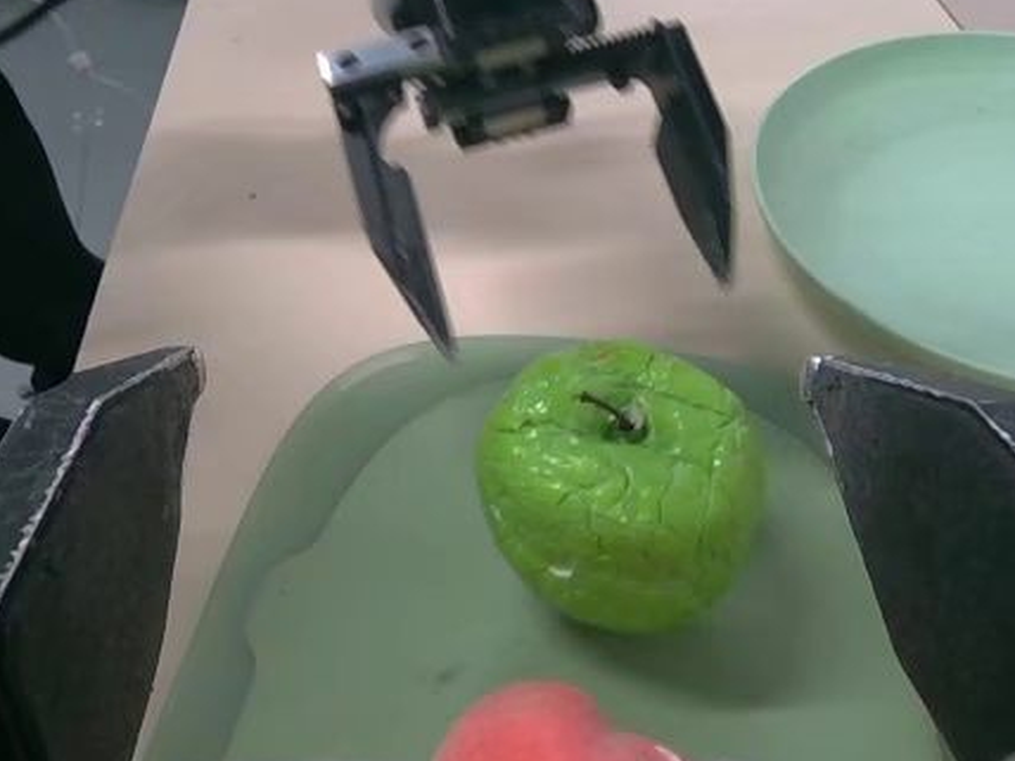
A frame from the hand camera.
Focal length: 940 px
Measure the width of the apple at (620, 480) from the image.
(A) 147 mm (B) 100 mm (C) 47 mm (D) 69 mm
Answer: D
